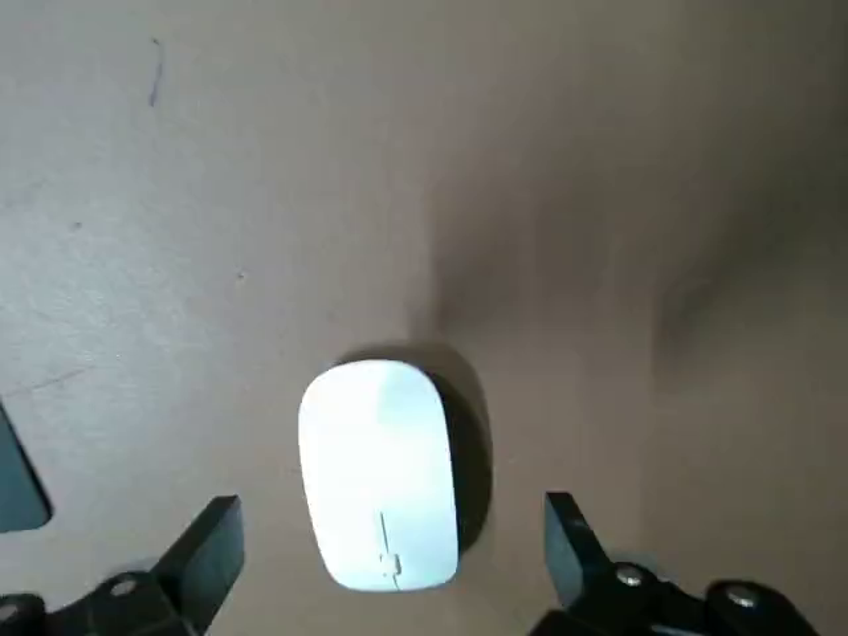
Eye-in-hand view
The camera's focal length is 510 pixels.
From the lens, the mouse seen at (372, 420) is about 19.9 centimeters away.
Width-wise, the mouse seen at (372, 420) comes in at 6.0 centimeters.
